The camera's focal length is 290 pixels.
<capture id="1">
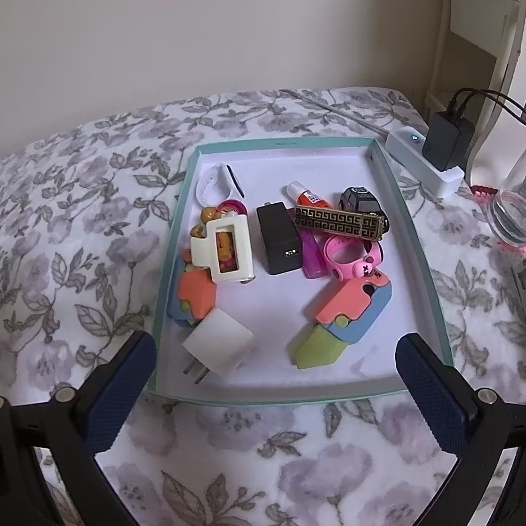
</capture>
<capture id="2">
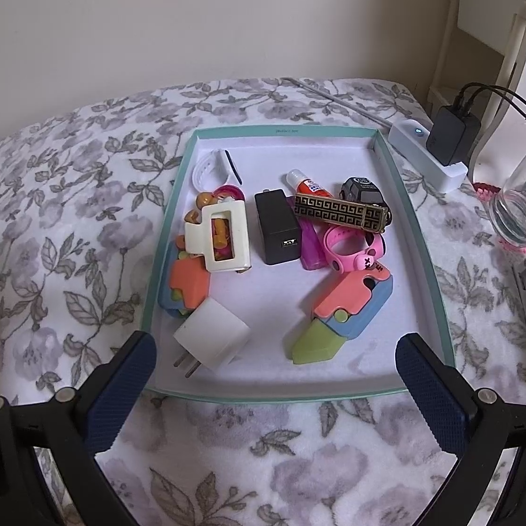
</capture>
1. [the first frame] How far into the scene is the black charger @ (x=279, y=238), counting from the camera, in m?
0.232 m, roughly.
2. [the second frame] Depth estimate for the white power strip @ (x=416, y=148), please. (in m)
The depth is 0.311 m.
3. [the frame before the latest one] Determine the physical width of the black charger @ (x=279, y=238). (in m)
0.029 m
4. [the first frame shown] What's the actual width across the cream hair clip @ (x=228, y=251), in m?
0.049 m, roughly.
